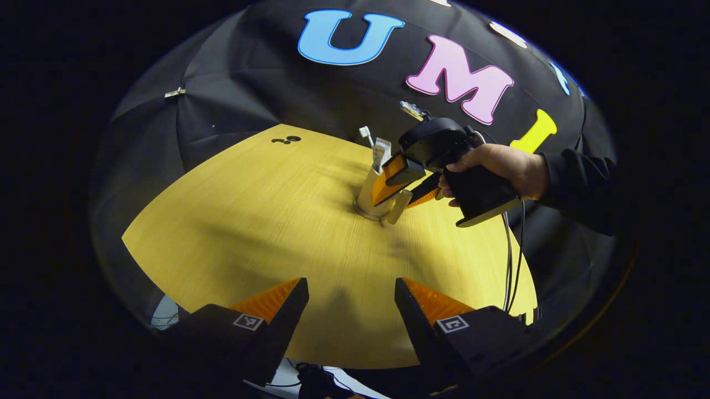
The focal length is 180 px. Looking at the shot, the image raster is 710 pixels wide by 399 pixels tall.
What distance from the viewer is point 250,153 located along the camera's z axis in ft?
1.38

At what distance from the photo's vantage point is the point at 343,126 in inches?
24.19

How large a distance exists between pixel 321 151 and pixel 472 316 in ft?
1.88

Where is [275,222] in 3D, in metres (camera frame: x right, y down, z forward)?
(-0.138, 0.036, 0.288)

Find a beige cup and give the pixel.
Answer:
(366, 190)

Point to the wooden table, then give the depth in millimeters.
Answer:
[249, 221], 270 millimeters

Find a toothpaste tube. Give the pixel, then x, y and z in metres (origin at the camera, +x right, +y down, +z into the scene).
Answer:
[381,151], at (0.047, -0.104, 0.290)

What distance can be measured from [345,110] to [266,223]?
515 millimetres

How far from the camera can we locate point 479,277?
0.31 meters

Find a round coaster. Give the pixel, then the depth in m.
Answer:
[363, 213], 0.369 m

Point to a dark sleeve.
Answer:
(582, 183)

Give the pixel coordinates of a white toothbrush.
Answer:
(365, 133)

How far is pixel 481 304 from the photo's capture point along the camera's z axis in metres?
0.25

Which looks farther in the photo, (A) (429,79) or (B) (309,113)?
(B) (309,113)

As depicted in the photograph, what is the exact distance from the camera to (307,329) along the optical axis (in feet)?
0.55

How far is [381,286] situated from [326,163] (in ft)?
1.27

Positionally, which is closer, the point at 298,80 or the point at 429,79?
the point at 429,79

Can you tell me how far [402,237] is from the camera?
1.158 feet

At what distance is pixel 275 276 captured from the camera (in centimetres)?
21.5

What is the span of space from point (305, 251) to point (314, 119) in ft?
1.88

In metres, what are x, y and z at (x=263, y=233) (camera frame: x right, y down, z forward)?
(-0.151, 0.054, 0.264)

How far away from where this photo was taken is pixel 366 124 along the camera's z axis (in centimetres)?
59.3
